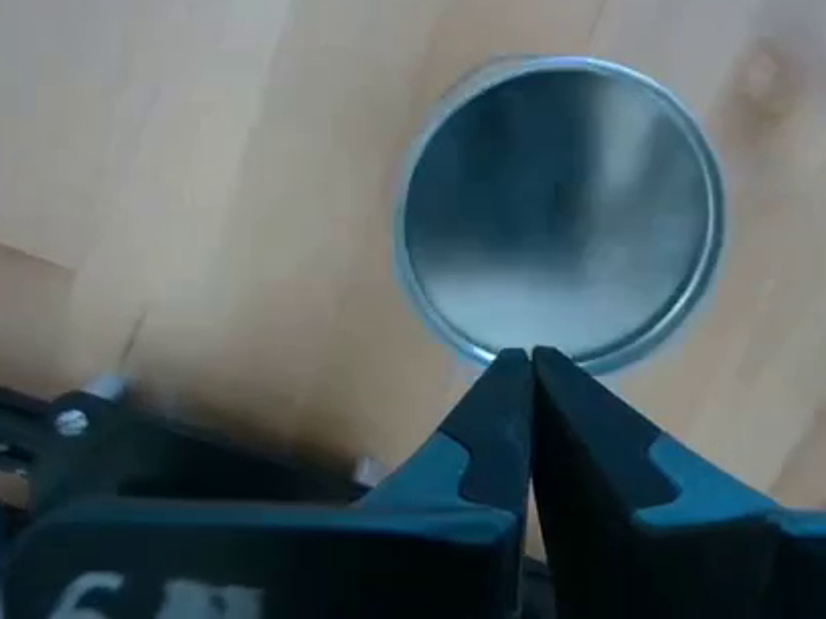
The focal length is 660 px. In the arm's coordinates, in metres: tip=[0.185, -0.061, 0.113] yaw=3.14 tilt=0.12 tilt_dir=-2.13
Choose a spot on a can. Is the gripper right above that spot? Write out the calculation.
Can: pixel (559, 211)
Going straight down, the gripper lands at: (498, 306)
Offset right in the picture ≈ 0.013 m
Offset up in the picture ≈ 0.021 m
Picture right, in the arm's axes = (cos(yaw), sin(yaw)) = (cos(3.14), sin(3.14)) = (-1.000, 0.002)
Picture up, in the arm's axes = (-sin(yaw), cos(yaw)) = (-0.002, -1.000)
Move = offset right × picture right + offset up × picture up = 0.013 × (-1.000, 0.002) + 0.021 × (-0.002, -1.000) = (-0.013, -0.021) m
Target = tip + move = (0.185, -0.061) + (-0.013, -0.021) = (0.172, -0.082) m
Distance to move = √((-0.013)² + (-0.021)²) = 0.025 m
Lined up (within 0.02 m)? 0.025 ≥ 0.02, so no
